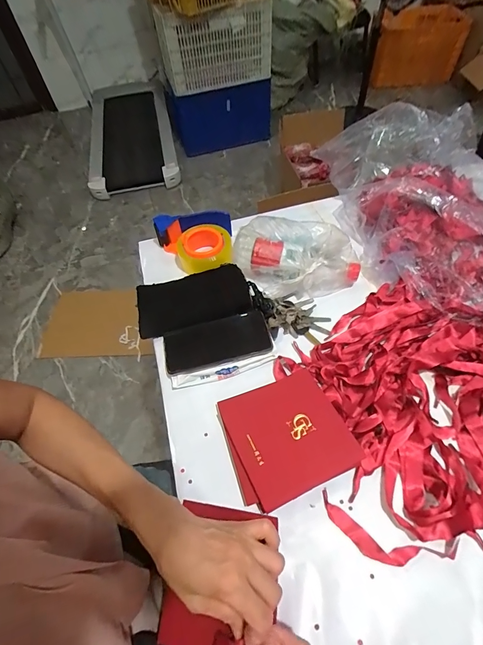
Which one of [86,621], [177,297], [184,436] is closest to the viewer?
[86,621]

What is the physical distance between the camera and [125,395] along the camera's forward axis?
140.3cm

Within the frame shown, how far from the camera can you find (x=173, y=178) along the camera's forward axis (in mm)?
2033

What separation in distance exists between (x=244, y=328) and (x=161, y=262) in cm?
23.7

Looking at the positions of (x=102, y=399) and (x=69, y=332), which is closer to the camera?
(x=102, y=399)

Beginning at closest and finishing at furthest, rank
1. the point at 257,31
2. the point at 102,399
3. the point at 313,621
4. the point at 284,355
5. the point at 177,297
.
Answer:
the point at 313,621, the point at 284,355, the point at 177,297, the point at 102,399, the point at 257,31

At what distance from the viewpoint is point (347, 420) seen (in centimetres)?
47.0

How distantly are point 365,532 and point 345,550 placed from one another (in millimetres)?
31

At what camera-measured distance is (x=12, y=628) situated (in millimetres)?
222

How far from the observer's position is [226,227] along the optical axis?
68.1 cm

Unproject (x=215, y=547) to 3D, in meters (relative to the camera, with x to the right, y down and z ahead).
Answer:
(-0.023, 0.201, 0.303)

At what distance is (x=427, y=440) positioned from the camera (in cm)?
43.7

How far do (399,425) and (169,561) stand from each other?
0.320 metres

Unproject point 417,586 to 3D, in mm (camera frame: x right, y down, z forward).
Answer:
(194, 292, 375)

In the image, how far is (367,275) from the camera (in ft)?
2.056

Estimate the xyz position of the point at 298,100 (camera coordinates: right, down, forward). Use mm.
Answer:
(374, -1460, 2233)

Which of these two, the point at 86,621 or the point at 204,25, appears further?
the point at 204,25

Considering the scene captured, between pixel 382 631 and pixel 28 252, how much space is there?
2.250m

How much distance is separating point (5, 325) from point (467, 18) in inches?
120.97

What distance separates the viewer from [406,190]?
1.942 feet

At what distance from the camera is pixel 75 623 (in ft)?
0.948

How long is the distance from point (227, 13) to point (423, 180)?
147.2 cm
